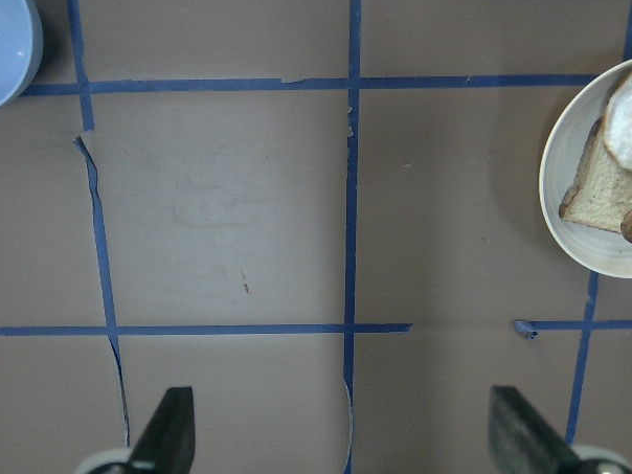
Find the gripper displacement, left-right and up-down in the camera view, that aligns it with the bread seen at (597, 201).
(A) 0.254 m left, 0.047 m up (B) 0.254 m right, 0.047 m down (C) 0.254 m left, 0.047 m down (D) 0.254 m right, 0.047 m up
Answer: (D)
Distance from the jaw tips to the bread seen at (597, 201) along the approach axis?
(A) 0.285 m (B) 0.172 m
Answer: (A)
